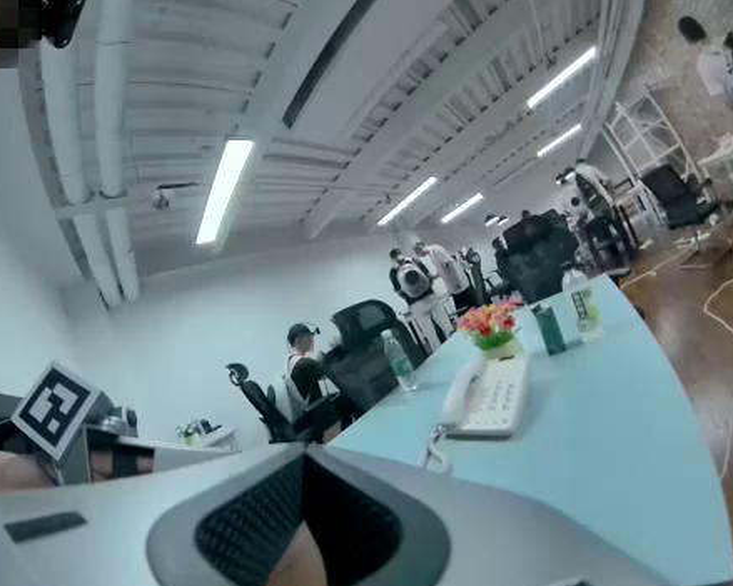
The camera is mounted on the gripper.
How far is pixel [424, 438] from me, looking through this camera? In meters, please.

0.524 m

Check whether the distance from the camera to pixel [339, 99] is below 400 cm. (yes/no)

Yes

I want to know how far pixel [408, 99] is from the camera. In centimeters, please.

259.7 cm

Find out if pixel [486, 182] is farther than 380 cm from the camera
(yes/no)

Yes

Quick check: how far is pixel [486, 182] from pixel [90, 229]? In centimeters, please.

617.4 cm

